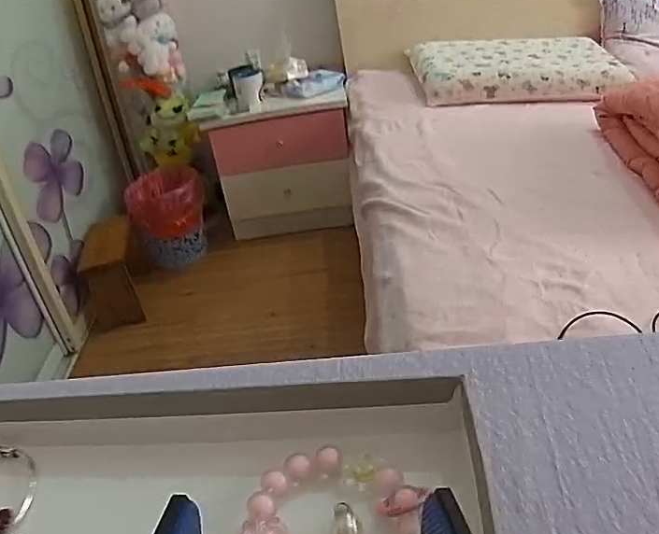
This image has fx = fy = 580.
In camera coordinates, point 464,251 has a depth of 3.2 ft.
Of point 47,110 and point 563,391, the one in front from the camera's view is point 563,391.
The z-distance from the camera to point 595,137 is 4.4 ft.
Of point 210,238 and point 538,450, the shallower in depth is point 538,450.
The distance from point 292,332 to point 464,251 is 2.3 ft.
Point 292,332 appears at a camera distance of 5.1 ft.
